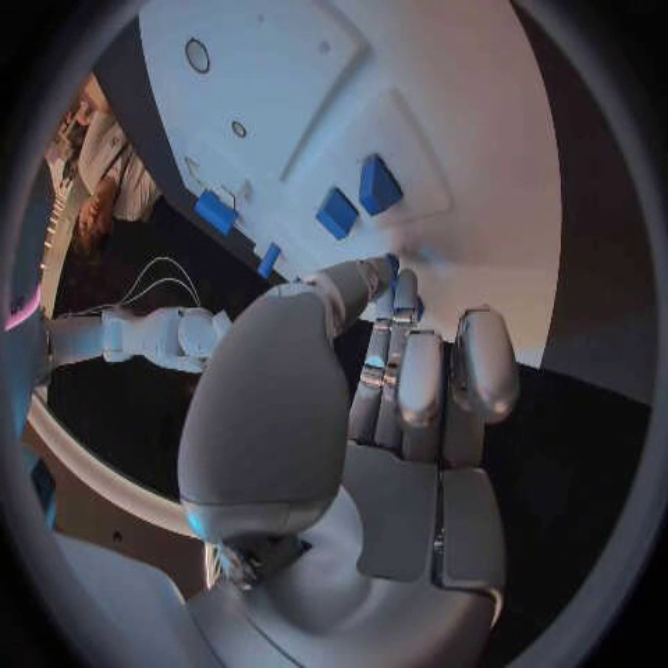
Q: I want to know how far the point at [343, 134] is from the camera.
A: 7.0 centimeters from the camera.
Q: Determine the distance from the point at [343, 134] to the point at [416, 228].
A: About 5.9 centimeters apart.
Q: Which one is closer up, the point at [315, 187] or the point at [395, 177]?
A: The point at [395, 177] is nearer the lens.
Q: Looking at this photo, what's the depth of the point at [305, 244]?
A: It's roughly 20.0 centimeters from the lens.
Q: Measure the straight-line distance from the point at [395, 177] to the point at [315, 187].
A: I'd say 5.9 centimeters.
Q: Estimate depth: the point at [187, 233].
A: I'd estimate 52.0 centimeters.
Q: Distance of the point at [416, 228] from the lens?
A: It's about 9.9 centimeters away.
Q: From this vantage point, how far off is the point at [443, 201]?
A: The depth is 7.0 centimeters.
